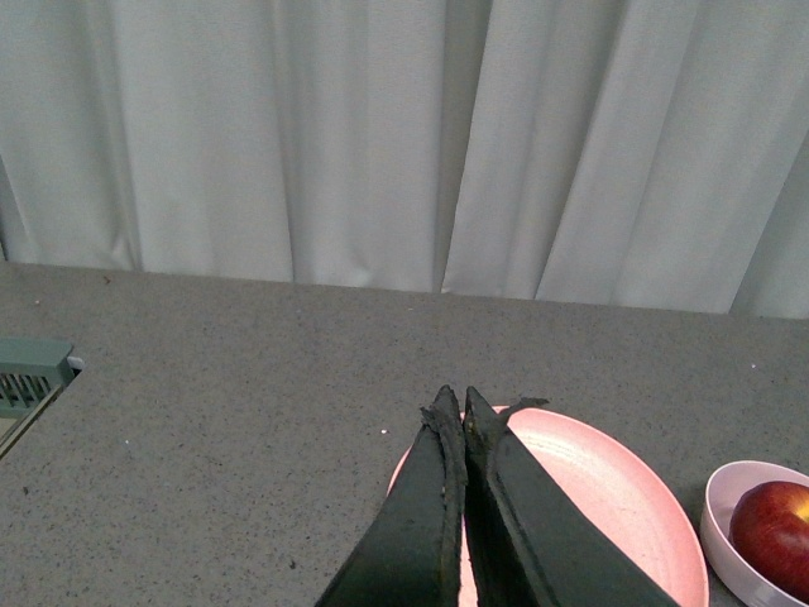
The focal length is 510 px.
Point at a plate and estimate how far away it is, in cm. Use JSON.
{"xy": [613, 487], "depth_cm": 41.8}
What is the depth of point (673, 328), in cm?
65.2
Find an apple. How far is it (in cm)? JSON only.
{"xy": [771, 515], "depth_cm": 34.2}
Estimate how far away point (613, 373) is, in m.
0.57
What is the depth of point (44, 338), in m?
0.56
